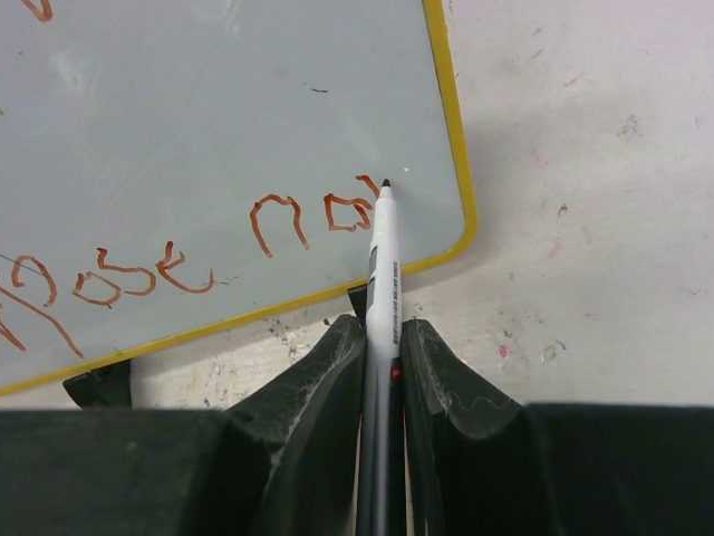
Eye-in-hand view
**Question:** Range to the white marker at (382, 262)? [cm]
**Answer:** 14.5

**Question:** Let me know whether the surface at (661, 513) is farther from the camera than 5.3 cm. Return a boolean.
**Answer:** false

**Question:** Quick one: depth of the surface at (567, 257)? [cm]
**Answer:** 22.1

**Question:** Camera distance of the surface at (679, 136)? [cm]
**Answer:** 22.2

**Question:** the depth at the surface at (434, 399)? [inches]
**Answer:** 3.2

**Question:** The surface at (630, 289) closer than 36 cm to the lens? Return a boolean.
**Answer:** true

